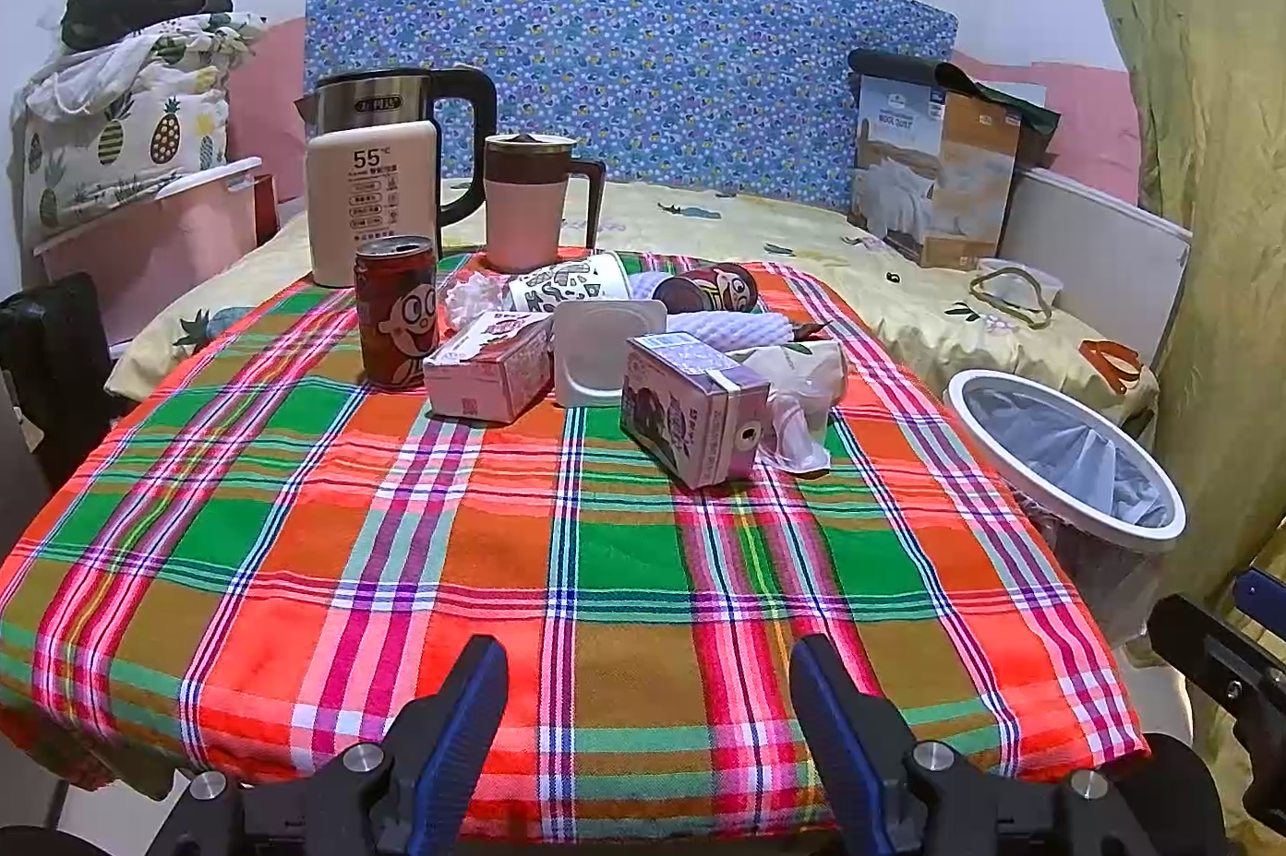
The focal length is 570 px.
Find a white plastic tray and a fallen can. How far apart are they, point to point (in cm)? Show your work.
White plastic tray: pixel (606, 348), depth ~ 31.4 cm
Fallen can: pixel (707, 291), depth ~ 38.9 cm
Difference across the image ~ 9.1 cm
Depth difference = 38.9 - 31.4 = 7.5 cm
Distance = sqrt(difference across the image**2 + depth difference**2) = sqrt(9.1**2 + 7.5**2) = 11.8 cm
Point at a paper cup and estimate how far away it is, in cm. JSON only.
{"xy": [569, 281], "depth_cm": 36.7}
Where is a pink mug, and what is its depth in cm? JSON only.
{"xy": [527, 205], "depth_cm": 47.9}
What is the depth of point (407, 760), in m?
0.075
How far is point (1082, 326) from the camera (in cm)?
102.0
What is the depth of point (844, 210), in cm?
158.2
